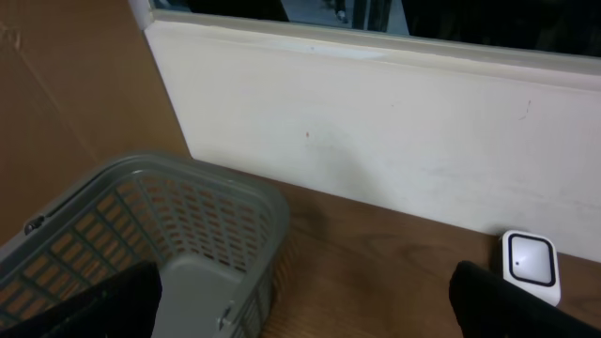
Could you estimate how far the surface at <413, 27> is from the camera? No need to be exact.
~48 cm

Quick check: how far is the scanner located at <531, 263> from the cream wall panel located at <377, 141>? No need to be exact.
~35 cm

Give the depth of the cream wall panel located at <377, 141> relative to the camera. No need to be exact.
~61 cm

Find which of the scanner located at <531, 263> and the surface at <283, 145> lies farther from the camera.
the surface at <283, 145>

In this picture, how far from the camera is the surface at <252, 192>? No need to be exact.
~40 cm

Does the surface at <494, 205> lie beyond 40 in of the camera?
nope

